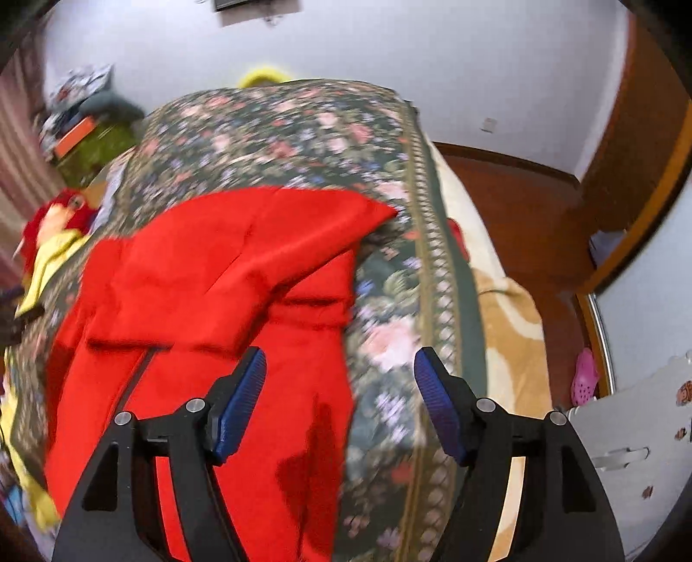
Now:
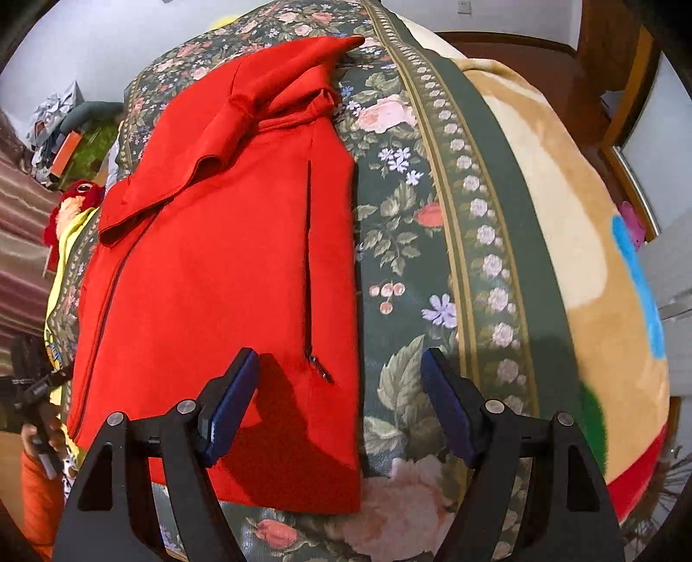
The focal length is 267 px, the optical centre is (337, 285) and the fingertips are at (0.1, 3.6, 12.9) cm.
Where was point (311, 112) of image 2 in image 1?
[325, 319]
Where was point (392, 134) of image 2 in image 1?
[393, 378]
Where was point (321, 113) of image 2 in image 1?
[335, 325]
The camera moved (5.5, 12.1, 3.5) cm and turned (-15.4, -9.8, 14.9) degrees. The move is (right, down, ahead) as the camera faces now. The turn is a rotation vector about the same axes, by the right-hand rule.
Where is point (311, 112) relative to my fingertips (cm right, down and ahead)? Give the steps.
Same point in image 1: (325, 319)
Lens distortion: too large to triangulate
Depth ≈ 19.9 cm
Right of the camera ≈ -2.3 cm
Down from the camera ≈ -15.3 cm
Offset = (right, down, depth) - fingertips = (-2.3, -15.3, 19.9) - (0.1, 3.6, 12.9) = (-2.4, -18.9, 7.0) cm
Would closing now pinch that exact spot? no
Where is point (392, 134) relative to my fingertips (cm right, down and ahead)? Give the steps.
Same point in image 1: (393, 378)
Lens distortion: too large to triangulate
Depth ≈ 18.6 cm
Right of the camera ≈ 4.4 cm
Down from the camera ≈ -12.1 cm
Offset = (right, down, depth) - fingertips = (4.4, -12.1, 18.6) - (0.1, 3.6, 12.9) = (4.3, -15.7, 5.7) cm
Would closing now pinch that exact spot? no
